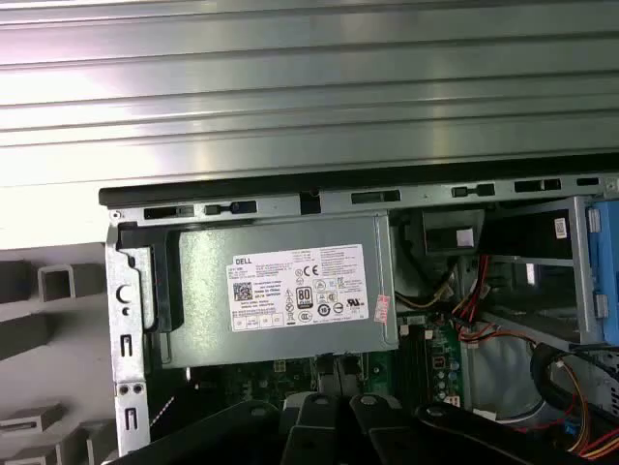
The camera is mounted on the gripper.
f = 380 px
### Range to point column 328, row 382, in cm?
14

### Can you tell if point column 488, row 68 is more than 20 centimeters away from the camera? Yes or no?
Yes.

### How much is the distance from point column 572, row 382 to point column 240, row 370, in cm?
29

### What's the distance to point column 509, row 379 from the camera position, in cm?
37

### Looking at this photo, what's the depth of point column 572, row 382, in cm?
32

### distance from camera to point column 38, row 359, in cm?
36

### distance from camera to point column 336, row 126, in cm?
37

